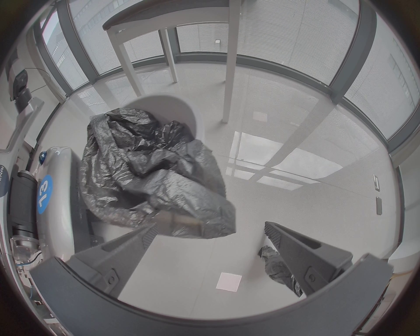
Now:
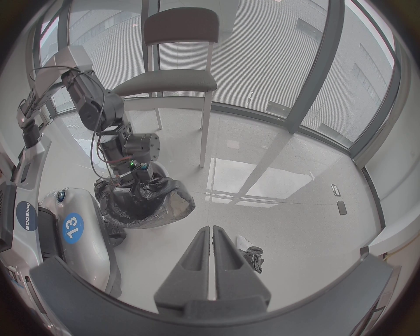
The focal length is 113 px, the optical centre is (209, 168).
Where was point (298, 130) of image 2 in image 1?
[341, 102]
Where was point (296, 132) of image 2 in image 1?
[340, 103]
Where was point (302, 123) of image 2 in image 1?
[345, 96]
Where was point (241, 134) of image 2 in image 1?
[277, 92]
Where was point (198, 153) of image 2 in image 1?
[221, 106]
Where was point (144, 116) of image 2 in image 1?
[157, 73]
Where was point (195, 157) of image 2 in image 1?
[216, 110]
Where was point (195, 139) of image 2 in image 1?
[218, 92]
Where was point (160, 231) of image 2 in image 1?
hidden
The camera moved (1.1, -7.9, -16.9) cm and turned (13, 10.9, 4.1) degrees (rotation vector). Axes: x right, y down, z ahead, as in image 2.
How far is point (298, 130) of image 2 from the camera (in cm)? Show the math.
Same point in image 1: (341, 102)
Lens distortion: too large to triangulate
Depth ≈ 107.8 cm
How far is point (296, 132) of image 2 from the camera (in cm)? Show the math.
Same point in image 1: (340, 103)
Lens distortion: too large to triangulate
Depth ≈ 109.4 cm
